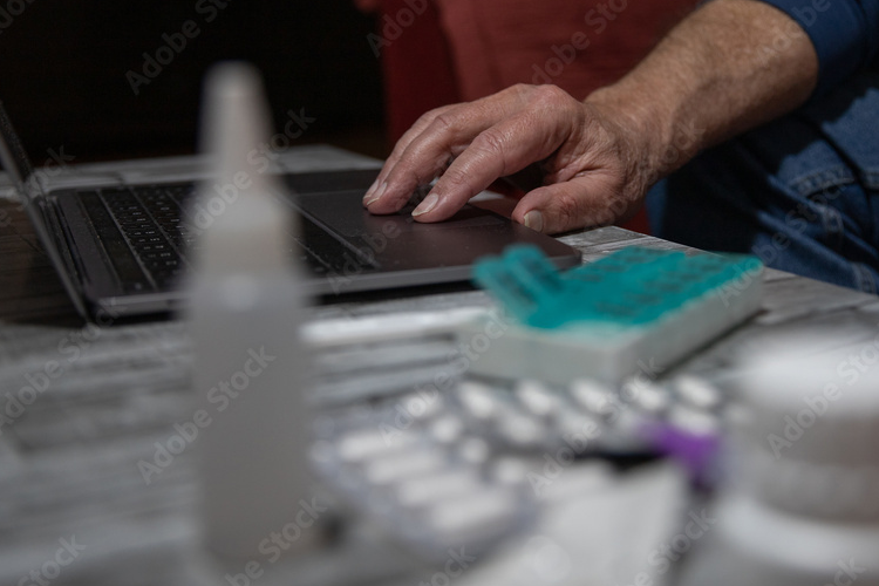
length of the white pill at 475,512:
0.02 m.
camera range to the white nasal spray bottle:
0.34 m.
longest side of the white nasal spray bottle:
0.11 m.
